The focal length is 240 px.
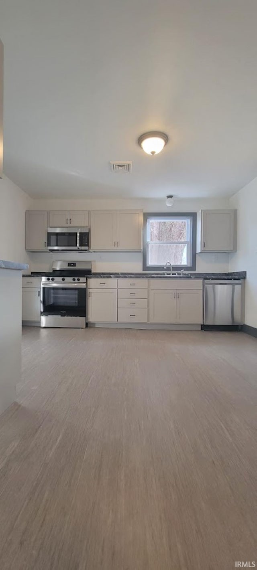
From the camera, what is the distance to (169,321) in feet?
13.0

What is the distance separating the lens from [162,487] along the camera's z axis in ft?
2.80

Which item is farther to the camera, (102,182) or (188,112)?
(102,182)

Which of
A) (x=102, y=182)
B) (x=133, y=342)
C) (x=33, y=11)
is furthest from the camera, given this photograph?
(x=102, y=182)

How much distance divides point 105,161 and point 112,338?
7.65 feet

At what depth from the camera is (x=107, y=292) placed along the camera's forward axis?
4031mm

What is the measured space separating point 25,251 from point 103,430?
152 inches

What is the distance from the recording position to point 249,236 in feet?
12.1

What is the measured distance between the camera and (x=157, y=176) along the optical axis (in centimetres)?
349

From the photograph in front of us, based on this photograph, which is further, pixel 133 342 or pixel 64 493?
pixel 133 342

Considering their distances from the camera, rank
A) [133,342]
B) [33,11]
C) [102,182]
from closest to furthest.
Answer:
[33,11], [133,342], [102,182]

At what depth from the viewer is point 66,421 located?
1.27 metres

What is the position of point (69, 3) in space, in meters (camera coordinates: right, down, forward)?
(-0.32, -1.53, 1.29)

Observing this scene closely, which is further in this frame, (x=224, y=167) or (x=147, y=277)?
(x=147, y=277)

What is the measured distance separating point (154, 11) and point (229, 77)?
0.73 meters

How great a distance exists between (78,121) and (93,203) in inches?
87.6

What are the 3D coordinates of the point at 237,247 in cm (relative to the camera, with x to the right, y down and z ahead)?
(187, -65, 407)

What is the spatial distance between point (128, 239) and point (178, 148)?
1770mm

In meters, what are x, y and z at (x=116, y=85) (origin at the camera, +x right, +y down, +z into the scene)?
(-0.09, -1.53, 1.83)

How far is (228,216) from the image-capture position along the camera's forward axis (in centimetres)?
412

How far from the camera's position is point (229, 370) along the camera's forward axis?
2.08 m

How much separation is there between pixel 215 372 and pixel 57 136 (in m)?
2.81

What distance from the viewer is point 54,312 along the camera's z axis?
3.99 m
